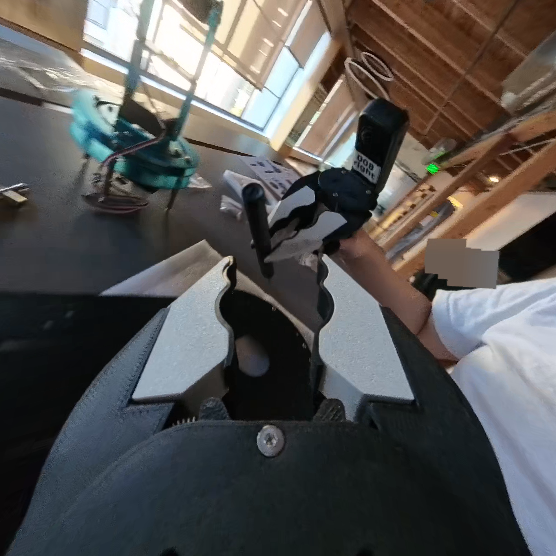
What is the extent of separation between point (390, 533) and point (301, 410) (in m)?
0.187

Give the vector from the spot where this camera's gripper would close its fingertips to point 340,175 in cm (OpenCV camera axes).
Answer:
(7.7, -11.1, 13.3)

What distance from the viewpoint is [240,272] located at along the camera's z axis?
315 mm

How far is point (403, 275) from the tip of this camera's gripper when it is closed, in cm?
303.8

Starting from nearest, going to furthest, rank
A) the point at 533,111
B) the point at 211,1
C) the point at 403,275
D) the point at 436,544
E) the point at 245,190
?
the point at 436,544
the point at 245,190
the point at 211,1
the point at 403,275
the point at 533,111

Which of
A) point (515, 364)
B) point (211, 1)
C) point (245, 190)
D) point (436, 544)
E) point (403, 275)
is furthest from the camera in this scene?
point (403, 275)

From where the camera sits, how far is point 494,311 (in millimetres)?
321

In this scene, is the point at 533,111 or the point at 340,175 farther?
the point at 533,111

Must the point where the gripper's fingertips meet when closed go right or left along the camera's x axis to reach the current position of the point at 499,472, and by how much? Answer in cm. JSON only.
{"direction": "right", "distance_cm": 4.7}

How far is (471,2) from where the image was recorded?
2656mm

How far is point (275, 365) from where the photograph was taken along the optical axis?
8.99 inches

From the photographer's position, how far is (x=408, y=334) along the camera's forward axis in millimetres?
80

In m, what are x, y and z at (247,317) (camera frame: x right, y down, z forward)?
(-0.033, 0.043, 0.250)

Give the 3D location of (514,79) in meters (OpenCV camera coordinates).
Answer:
(2.467, -2.073, 2.436)

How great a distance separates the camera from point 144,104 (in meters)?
0.235

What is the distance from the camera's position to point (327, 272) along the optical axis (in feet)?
0.375

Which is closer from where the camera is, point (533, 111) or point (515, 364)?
point (515, 364)

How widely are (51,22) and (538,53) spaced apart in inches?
161.92

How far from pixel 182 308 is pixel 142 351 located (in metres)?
0.022

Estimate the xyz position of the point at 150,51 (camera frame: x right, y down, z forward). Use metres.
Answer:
(-0.118, -0.209, 0.216)

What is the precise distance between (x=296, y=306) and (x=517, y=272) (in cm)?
585.0

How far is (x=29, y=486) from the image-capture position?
4.09 inches

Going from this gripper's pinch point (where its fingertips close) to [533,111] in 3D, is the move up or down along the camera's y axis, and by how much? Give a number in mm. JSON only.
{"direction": "up", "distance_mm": 2249}

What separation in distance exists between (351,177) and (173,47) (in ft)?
15.131

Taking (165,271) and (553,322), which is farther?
(553,322)

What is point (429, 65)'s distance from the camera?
14.487ft

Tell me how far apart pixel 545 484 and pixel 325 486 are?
0.863 feet
